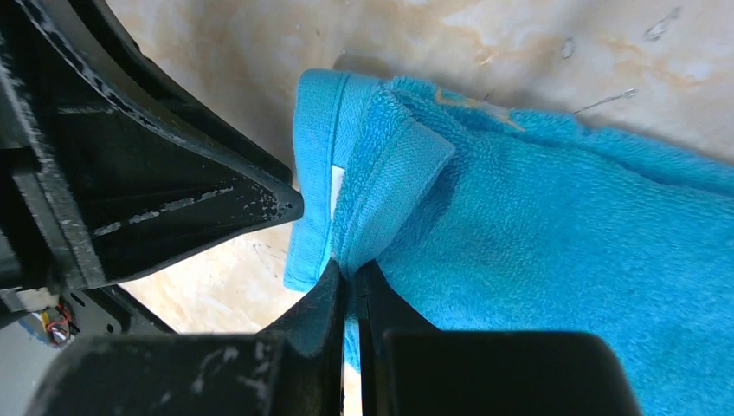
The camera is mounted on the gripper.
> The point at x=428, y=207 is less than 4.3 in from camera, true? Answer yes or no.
no
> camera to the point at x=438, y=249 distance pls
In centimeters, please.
15.0 cm
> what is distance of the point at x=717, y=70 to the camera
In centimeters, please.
11.2 cm
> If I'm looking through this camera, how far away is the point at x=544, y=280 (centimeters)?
14.3 cm
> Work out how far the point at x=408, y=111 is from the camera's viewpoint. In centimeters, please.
11.6 cm
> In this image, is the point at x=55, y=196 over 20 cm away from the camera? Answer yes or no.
no
